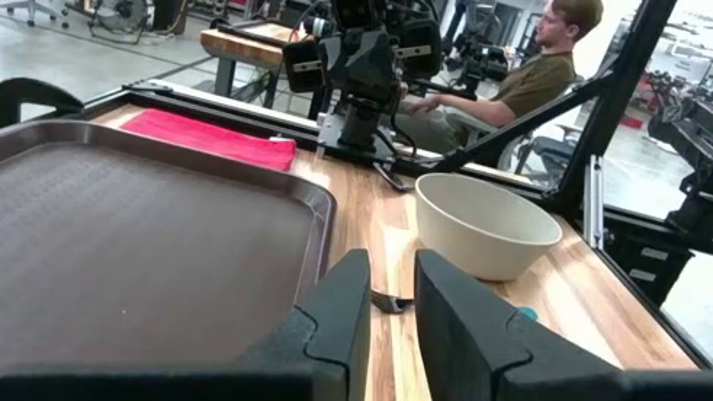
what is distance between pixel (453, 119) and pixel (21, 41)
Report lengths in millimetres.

3604 millimetres

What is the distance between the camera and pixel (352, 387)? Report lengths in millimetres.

68 millimetres

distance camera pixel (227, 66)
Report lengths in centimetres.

179.2 centimetres

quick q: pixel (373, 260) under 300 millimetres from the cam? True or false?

false

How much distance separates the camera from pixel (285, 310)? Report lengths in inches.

14.8 inches

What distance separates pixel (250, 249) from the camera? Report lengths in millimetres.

447 millimetres

